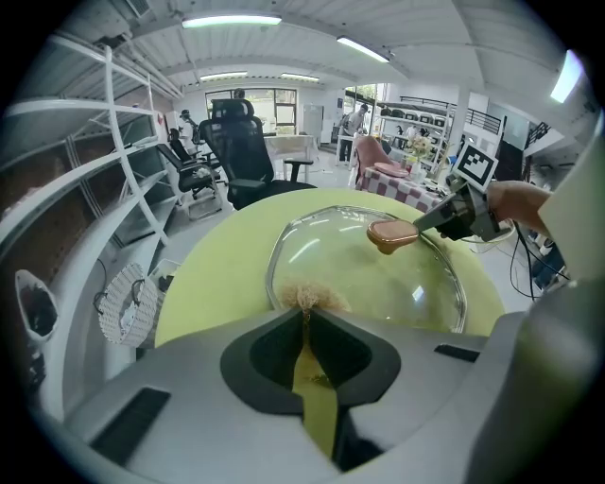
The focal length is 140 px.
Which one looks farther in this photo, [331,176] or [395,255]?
[331,176]

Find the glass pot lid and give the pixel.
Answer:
(378, 268)

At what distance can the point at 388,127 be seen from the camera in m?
3.22

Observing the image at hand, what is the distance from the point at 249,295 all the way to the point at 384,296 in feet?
0.55

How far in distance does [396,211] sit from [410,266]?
18.0cm

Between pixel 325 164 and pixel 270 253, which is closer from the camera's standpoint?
pixel 270 253

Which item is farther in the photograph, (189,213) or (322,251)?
(189,213)

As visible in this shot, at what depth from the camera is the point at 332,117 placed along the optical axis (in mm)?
4282

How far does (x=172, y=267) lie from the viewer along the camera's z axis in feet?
2.96

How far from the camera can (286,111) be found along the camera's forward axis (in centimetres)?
411.8

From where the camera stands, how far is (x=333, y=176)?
2.90 m

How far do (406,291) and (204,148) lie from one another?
3.53 metres

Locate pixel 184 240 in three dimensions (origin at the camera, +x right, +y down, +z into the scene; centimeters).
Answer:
(-130.4, 2.8, 131.0)

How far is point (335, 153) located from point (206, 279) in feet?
18.13

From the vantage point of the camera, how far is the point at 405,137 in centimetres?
296.4

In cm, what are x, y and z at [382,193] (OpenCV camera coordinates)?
(51.0, -28.9, 82.9)

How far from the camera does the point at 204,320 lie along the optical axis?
12.8 centimetres

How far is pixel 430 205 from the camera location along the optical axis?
58.8 centimetres
